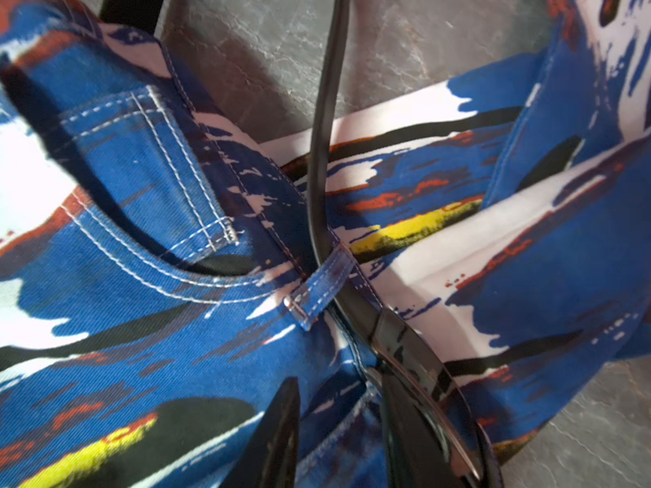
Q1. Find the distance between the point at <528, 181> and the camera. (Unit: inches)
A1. The camera is 5.8 inches from the point at <528, 181>.

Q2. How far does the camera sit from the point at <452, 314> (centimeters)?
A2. It's roughly 14.8 centimeters from the lens.

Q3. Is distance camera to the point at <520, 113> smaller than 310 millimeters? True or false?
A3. true

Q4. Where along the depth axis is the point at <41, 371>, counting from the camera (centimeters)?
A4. The camera is 10.4 centimeters from the point at <41, 371>.

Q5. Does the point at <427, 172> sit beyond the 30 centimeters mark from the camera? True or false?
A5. false

